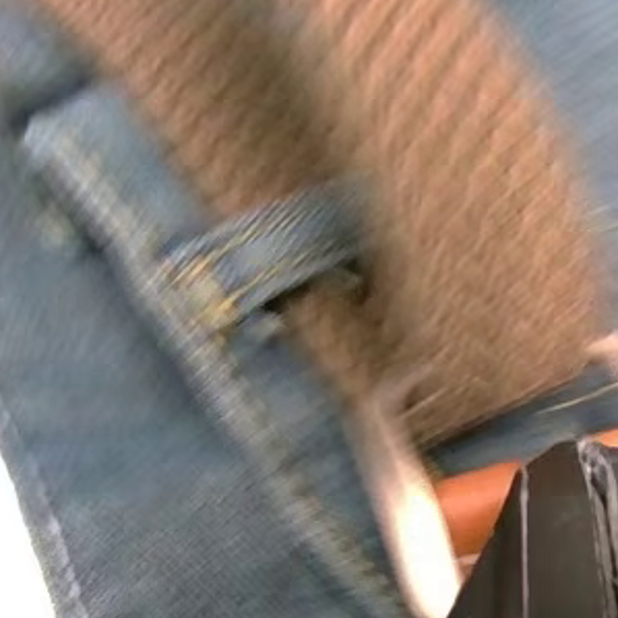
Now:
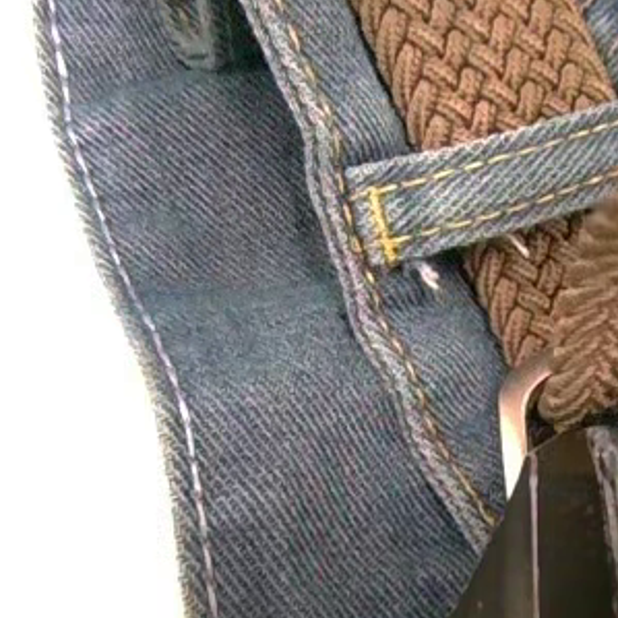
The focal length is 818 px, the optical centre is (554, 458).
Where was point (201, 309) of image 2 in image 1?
[80, 449]
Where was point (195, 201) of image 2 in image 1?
[77, 363]
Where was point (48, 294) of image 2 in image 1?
out of view
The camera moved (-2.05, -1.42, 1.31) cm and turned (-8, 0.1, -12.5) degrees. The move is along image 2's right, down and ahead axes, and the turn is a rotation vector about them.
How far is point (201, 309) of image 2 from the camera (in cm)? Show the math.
Same point in image 1: (80, 449)
Lens distortion: small
Corrected for the turn = (80, 449) rotated by (8, -0.1, 12.5) degrees = (94, 229)
Disparity in x = 94 − 201 = -107 px
Pixels from centre = 94 − 554 = -460 px
Depth = (focal length × move right − pixels from centre × move ahead) ÷ disparity = (818 × (-2.05) − (-460) × 1.31) ÷ (-107) = (-1676.9 − (-602.6)) ÷ (-107) = -1074.3 ÷ (-107) = 10.0 cm
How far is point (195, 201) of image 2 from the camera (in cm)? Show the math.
Same point in image 1: (77, 363)
Lens distortion: small
Corrected for the turn = (77, 363) rotated by (8, -0.1, 12.5) degrees = (104, 139)
Disparity in x = 104 − 195 = -91 px
Pixels from centre = 104 − 554 = -450 px
Depth = (focal length × move right − pixels from centre × move ahead) ÷ disparity = (818 × (-2.05) − (-450) × 1.31) ÷ (-91) = (-1676.9 − (-589.5)) ÷ (-91) = -1087.4 ÷ (-91) = 11.9 cm
